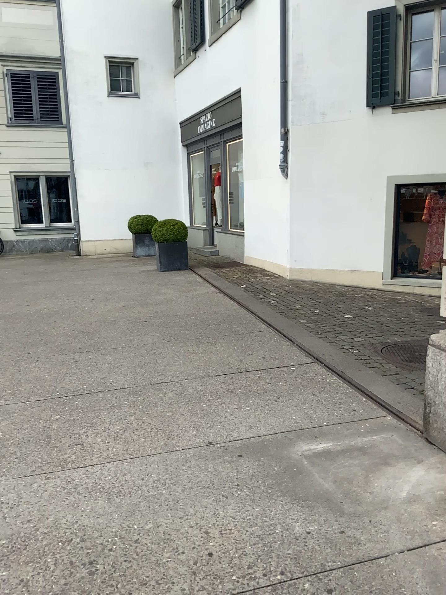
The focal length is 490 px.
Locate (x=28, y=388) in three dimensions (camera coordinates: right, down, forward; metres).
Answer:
(-1.56, 0.78, 3.96)

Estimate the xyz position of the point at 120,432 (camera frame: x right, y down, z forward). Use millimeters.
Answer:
(-642, 897, 3137)

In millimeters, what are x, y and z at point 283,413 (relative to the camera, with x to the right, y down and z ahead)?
(408, 816, 3287)

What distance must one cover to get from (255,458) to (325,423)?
1.94 feet

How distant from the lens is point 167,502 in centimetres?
239

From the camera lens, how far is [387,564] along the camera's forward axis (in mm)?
1915

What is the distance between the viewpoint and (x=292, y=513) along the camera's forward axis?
2248 mm

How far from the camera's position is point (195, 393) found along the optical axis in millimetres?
3719

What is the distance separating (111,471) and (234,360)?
189cm

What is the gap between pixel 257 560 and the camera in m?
1.98

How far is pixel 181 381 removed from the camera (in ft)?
13.0

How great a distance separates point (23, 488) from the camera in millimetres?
2574

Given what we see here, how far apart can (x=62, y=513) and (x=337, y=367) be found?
244cm

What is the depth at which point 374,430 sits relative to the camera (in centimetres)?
299

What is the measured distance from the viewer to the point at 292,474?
8.44 feet

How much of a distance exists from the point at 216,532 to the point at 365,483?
0.80 meters
